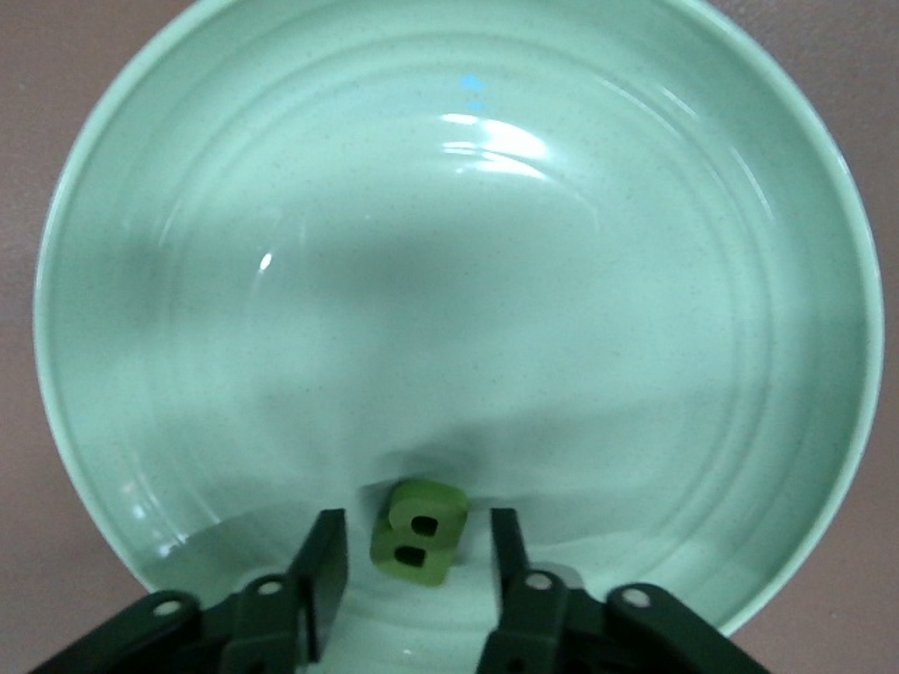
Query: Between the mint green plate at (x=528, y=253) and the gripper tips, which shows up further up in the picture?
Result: The mint green plate at (x=528, y=253)
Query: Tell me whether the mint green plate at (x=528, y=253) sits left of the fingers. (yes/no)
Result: No
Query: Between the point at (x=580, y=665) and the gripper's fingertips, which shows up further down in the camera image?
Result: The point at (x=580, y=665)
